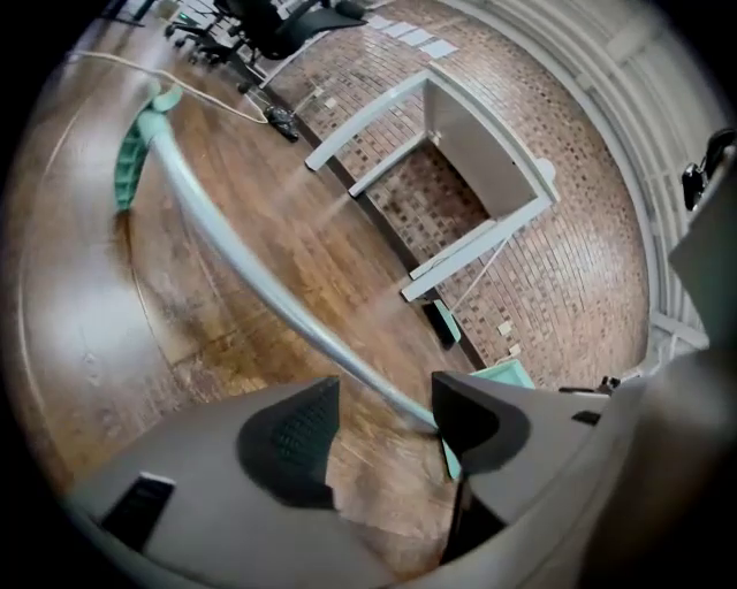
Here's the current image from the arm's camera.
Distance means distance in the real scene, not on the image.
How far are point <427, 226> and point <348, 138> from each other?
28.8 inches
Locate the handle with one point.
<264, 287>
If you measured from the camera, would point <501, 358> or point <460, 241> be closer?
point <460, 241>
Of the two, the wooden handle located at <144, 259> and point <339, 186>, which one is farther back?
I can't tell, because I don't see any wooden handle.
